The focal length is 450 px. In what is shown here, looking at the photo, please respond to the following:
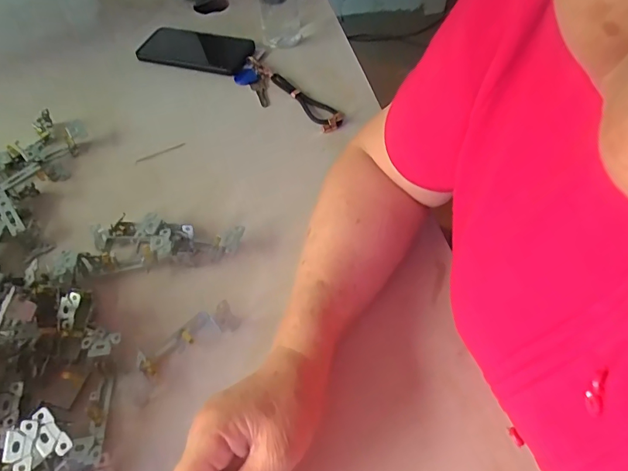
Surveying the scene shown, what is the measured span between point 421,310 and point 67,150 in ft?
1.511

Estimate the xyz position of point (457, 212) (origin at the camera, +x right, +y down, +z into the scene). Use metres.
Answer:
(0.100, -0.016, 0.313)

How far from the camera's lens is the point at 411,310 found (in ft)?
1.360

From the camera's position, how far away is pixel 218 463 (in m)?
0.279

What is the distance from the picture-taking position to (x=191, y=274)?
44.7 cm

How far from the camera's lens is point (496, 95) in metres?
0.257

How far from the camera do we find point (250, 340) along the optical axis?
0.405 metres

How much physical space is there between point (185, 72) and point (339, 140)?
257mm

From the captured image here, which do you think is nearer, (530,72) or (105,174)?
(530,72)

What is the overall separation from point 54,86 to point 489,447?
30.16 inches

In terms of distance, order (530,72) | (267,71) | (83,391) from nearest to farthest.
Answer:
(530,72) → (83,391) → (267,71)

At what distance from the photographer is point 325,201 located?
0.411 m

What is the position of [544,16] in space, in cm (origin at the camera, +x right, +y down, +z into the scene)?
(11.4, -10.8, 22.2)

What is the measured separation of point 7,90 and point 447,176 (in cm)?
71.6

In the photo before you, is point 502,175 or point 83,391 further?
point 83,391

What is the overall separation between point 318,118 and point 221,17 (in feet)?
1.200

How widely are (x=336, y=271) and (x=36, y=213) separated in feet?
1.159

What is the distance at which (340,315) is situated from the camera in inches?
14.31

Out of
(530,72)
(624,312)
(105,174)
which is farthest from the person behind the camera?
(105,174)

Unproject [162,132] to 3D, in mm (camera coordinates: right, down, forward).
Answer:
(-208, -142, 619)

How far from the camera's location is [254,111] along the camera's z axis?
23.33 inches

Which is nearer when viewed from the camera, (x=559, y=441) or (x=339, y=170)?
(x=559, y=441)

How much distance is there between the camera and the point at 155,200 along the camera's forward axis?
0.497m
